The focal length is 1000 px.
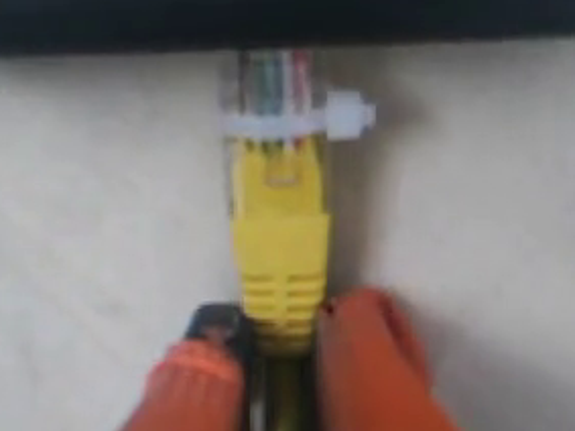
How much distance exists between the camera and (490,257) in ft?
0.407

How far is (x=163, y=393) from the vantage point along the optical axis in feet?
0.312

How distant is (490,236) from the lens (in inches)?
4.84

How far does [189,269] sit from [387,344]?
32 mm

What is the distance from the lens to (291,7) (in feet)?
0.299

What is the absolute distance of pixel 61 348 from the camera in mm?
135

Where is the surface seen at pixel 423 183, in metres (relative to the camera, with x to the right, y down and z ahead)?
(0.017, -0.004, 0.122)

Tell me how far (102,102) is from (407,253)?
0.042m

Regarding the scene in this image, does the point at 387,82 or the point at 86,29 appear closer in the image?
the point at 86,29

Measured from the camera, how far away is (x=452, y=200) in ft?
0.400

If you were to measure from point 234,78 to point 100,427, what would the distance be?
5.6cm

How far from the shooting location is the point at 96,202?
12.7 centimetres

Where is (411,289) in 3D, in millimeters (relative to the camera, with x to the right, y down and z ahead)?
(15, 9, 127)

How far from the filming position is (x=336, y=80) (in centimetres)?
11.9

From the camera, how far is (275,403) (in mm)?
94

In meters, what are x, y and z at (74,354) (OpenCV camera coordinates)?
(-0.028, 0.018, 0.135)

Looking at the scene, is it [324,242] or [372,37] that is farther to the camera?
[324,242]

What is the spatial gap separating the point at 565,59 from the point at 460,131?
0.048 feet

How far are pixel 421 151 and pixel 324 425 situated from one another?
42mm
